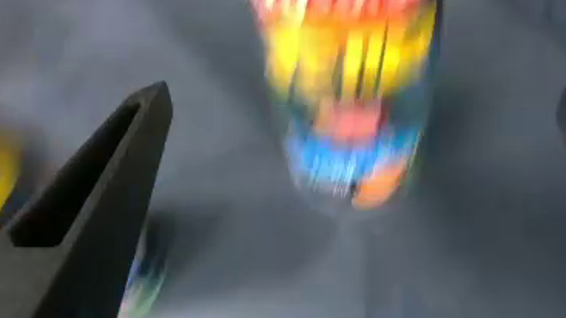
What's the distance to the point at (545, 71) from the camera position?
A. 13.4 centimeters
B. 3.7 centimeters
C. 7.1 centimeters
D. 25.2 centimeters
D
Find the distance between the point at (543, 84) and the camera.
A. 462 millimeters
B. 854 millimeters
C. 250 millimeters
C
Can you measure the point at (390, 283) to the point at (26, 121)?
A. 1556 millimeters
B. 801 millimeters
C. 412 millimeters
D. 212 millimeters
D
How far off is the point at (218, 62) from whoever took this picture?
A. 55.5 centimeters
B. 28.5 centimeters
B
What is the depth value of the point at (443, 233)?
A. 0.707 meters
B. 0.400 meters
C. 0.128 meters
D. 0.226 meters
D
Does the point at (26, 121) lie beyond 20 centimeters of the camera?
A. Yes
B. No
A
